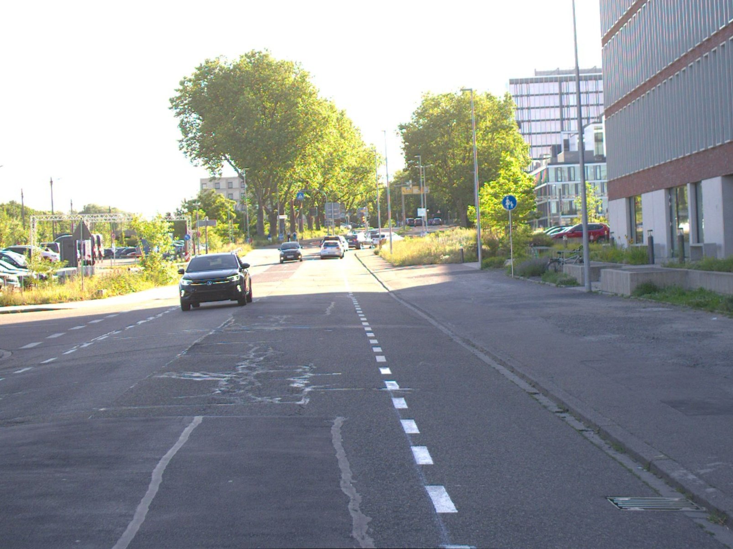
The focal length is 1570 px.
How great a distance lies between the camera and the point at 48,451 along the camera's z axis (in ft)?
37.9

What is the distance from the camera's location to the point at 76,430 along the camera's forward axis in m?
12.8

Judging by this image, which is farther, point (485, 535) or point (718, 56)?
point (718, 56)

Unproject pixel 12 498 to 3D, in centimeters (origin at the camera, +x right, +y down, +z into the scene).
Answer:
(-213, 134, 944)

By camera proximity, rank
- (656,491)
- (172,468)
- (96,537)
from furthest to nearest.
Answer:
(172,468) → (656,491) → (96,537)

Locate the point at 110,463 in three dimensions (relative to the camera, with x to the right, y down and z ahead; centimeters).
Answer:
(-174, 128, 1070)

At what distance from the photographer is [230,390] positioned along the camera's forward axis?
1654 centimetres

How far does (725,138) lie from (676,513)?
42016 millimetres

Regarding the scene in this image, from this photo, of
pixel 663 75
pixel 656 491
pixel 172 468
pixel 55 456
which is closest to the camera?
pixel 656 491

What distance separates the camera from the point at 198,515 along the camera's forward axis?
8662 mm

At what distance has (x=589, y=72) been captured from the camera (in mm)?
43008

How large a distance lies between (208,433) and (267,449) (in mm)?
1074

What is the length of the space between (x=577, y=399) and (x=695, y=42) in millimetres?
41265

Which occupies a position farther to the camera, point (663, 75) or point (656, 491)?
point (663, 75)

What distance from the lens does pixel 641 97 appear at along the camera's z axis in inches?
2676

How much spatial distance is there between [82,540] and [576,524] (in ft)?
8.65

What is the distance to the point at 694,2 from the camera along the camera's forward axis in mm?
53570

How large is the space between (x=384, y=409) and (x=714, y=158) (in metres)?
39.4

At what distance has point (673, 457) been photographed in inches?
430

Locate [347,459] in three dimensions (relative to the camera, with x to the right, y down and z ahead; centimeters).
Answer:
(-13, 127, 1086)

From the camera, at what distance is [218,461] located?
35.1ft

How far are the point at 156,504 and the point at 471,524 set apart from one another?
1.91 meters

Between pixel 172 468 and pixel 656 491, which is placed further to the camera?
pixel 172 468
